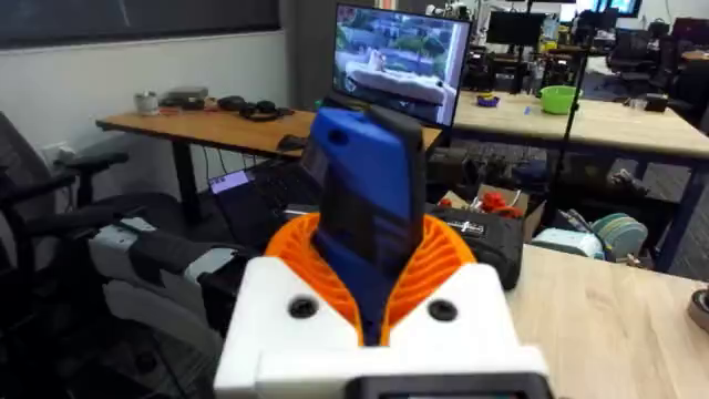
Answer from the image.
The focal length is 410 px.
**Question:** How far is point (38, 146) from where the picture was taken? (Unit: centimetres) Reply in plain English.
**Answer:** Point (38, 146) lies at roughly 192.1 cm from the camera.

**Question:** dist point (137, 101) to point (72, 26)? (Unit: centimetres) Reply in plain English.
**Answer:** Point (72, 26) lies at a distance from point (137, 101) of about 47.5 cm.

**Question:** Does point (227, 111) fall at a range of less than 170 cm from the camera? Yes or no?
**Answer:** no

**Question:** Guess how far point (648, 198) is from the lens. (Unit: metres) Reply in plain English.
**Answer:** The range from the camera to point (648, 198) is 1.877 m.

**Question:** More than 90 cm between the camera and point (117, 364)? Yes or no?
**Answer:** yes

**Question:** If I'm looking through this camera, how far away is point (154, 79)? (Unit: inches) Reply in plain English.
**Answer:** In camera coordinates, point (154, 79) has a depth of 94.3 in.

